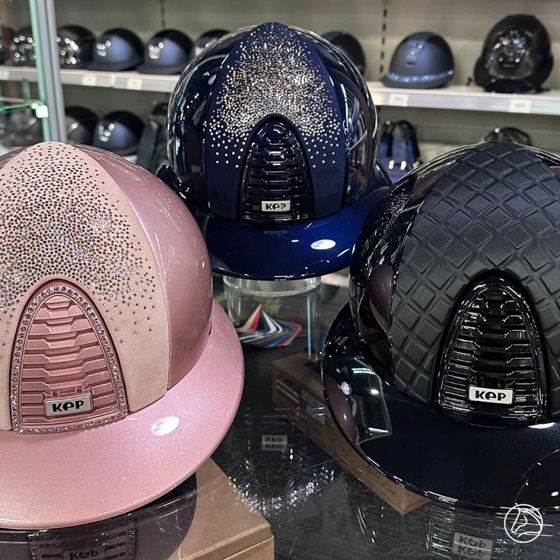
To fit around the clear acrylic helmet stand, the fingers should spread 10.2 centimeters.
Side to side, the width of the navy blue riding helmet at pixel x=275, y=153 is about 22.9 centimeters.
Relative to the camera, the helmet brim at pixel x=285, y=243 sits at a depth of 88.8 centimeters.
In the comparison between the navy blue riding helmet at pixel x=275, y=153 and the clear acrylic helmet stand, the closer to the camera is the navy blue riding helmet.
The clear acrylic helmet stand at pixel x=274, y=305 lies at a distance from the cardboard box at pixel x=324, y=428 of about 24.5 centimeters.
